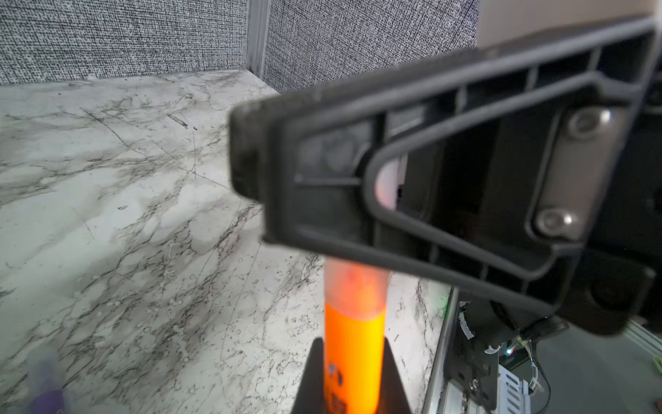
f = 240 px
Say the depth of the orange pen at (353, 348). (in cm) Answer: Approximately 5.7 cm
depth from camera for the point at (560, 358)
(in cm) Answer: Approximately 37.3 cm
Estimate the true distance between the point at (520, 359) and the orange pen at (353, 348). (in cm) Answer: Approximately 44.5 cm
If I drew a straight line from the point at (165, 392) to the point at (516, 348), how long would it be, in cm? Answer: Approximately 45.4 cm
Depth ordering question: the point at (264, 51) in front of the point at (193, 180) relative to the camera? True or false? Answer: False
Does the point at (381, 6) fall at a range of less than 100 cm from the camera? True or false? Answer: True
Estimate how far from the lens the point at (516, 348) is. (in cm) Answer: Approximately 35.5 cm
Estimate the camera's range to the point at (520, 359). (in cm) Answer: Approximately 34.7 cm
